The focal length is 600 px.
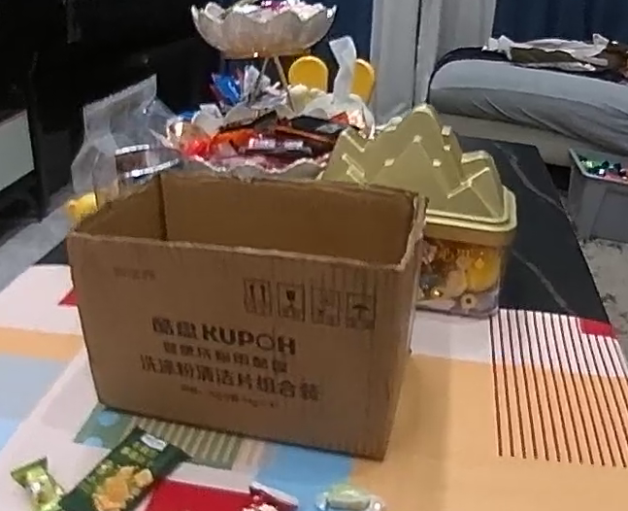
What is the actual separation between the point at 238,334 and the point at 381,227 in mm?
158

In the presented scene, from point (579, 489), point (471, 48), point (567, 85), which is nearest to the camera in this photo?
point (579, 489)

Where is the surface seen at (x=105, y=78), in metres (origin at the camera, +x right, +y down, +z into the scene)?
(-0.794, -0.691, 2.118)

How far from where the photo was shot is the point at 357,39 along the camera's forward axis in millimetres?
2646

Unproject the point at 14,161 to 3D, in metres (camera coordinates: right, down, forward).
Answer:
(-0.953, -0.331, 1.729)

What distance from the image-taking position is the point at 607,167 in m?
1.799

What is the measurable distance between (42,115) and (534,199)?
5.357ft

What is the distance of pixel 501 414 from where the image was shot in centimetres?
44.7

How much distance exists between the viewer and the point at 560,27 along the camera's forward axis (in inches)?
97.69

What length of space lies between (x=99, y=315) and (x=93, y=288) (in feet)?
0.072

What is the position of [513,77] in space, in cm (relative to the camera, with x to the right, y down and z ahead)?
(67.2, -64.5, 195.5)

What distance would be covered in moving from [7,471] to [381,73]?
257.4 cm

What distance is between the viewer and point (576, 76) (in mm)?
2037

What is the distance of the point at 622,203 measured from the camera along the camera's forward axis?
5.456 feet

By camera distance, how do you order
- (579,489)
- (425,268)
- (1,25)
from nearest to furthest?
(579,489)
(425,268)
(1,25)

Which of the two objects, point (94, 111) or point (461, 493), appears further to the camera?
point (94, 111)

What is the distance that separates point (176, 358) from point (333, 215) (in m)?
0.170

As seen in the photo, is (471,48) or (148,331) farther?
(471,48)

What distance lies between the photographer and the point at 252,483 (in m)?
0.385

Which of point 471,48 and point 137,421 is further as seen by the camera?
point 471,48

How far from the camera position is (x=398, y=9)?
257.0 centimetres

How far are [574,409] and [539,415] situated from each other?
1.36 inches

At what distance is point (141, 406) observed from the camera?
434mm
